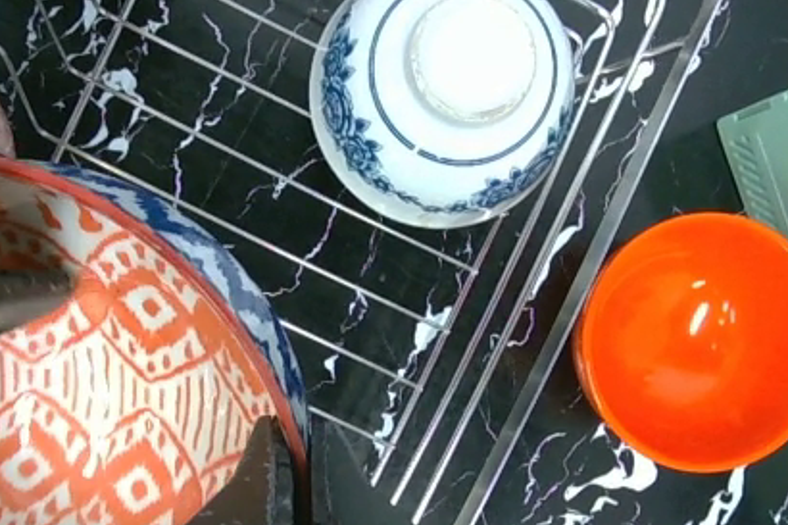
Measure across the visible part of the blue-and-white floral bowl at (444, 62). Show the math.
Physical span ≈ 10.9 cm
Edges: (310, 93), (573, 93)
Span in the image = 573 - 310 = 263 px
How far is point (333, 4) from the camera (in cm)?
36.3
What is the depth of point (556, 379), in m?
0.378
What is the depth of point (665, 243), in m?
0.329
